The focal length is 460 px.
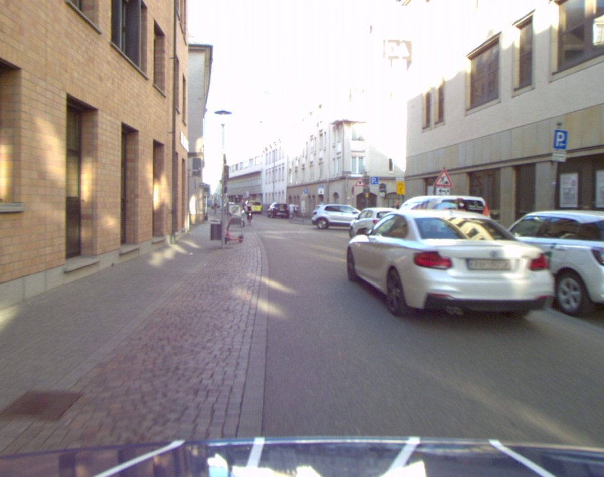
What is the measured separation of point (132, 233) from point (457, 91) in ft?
44.3

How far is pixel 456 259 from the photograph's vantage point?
5350 mm

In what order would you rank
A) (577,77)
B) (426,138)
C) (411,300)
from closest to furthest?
(411,300) → (577,77) → (426,138)

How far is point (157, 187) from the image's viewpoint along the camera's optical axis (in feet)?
50.0

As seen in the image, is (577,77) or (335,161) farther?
(335,161)

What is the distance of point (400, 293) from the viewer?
5.90 m

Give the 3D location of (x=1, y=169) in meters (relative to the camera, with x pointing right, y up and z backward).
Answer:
(-4.44, 1.01, -6.30)

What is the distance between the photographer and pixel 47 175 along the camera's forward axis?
7261mm

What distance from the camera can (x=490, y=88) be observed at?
16390 mm

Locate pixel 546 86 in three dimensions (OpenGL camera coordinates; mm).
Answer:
(6650, 4223, -13063)

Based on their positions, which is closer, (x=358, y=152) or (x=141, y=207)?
(x=141, y=207)

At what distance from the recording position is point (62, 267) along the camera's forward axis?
7863 mm

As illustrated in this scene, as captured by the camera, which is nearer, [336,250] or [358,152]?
[336,250]

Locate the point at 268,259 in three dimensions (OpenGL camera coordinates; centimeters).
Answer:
(-105, -58, -1334)

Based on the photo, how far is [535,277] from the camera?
16.8 ft

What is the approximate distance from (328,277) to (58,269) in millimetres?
5439

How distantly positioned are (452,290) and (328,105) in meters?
36.4

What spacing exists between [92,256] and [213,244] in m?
9.07

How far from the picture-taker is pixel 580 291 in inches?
259

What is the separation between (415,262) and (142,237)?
9304mm

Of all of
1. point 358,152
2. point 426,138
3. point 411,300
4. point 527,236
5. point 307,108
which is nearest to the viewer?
point 527,236

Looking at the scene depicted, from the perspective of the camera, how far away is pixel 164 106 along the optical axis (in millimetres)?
14862

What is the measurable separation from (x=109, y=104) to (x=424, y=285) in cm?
828
